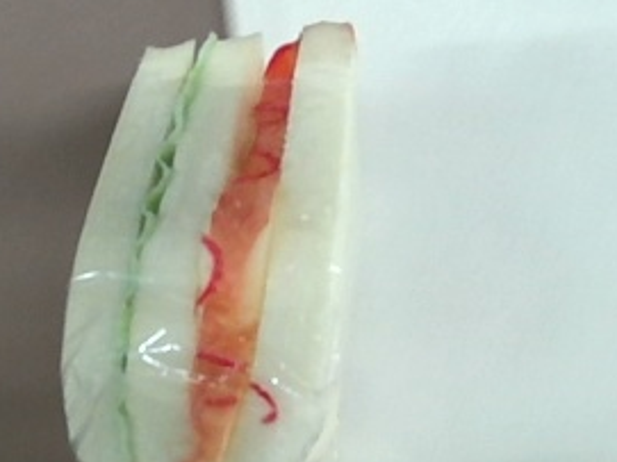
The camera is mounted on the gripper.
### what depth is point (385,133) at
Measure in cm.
28.6cm

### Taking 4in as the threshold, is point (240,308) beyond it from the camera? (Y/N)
Y

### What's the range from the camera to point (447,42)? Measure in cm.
27.9cm

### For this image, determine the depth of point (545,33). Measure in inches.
10.9in

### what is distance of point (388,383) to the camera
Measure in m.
0.307m

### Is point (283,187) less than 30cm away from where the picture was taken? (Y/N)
Y

